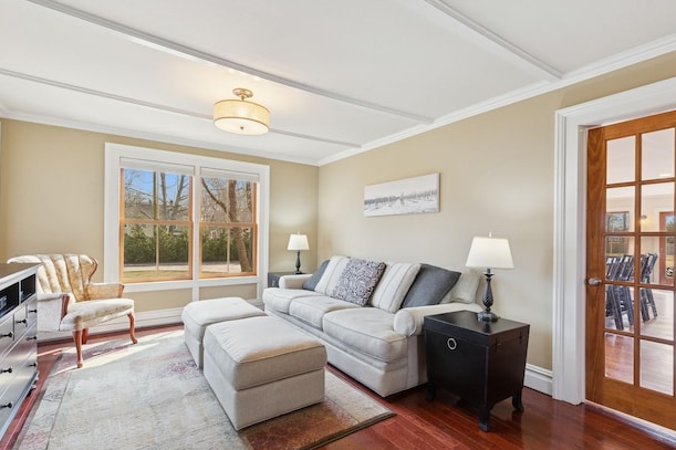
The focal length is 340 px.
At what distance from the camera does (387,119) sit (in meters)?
3.66

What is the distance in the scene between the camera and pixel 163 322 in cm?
440

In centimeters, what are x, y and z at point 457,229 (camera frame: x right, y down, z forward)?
(119, 4, 341)

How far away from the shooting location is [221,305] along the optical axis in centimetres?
335

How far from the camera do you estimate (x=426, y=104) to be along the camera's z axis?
322cm

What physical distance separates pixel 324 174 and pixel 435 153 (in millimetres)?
2310

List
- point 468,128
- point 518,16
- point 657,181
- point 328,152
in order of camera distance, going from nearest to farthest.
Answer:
point 518,16 → point 657,181 → point 468,128 → point 328,152

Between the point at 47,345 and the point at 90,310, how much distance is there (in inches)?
42.6

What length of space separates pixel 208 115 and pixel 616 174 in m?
3.62

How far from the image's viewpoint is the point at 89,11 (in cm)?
189

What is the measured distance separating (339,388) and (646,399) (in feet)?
6.82

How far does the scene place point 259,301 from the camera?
5.18 meters

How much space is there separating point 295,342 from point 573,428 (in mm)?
1870

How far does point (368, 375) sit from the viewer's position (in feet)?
8.53

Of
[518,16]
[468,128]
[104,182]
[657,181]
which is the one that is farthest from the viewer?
[104,182]

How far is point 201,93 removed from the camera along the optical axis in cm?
299

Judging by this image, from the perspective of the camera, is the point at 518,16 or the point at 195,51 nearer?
the point at 518,16

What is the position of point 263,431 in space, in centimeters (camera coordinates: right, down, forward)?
(-45, 126, 208)

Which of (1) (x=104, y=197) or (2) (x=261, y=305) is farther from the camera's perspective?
(2) (x=261, y=305)

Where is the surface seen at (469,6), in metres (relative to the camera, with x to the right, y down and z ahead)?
(0.69, -1.16, 1.81)

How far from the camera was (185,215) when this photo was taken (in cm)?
469

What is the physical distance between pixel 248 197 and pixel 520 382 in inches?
164
